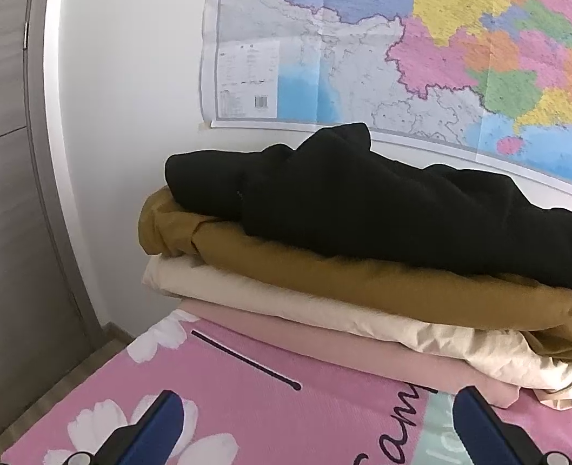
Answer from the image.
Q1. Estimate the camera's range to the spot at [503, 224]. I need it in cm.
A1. 24.8 cm

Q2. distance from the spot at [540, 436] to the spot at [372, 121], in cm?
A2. 54.5 cm

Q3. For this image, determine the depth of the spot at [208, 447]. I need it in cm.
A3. 21.9 cm

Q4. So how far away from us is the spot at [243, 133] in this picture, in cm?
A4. 69.7 cm

